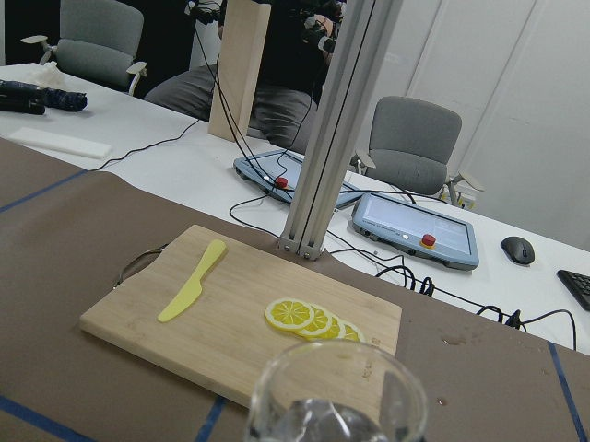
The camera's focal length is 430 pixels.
Q1. If I'm looking through this camera, how far away is the spot at (427, 207)? In cm, please. Roughly is fine. Leave out the unit.
A1. 120

Q2. How far is the spot at (427, 207) away from the spot at (403, 147)? In cm, please. Roughly is fine. Leave out the unit.
A2. 93

Q3. Along the camera's optical axis, how much farther is the spot at (403, 147) than the spot at (123, 165)? In cm, please. Roughly is fine. Leave out the unit.
A3. 105

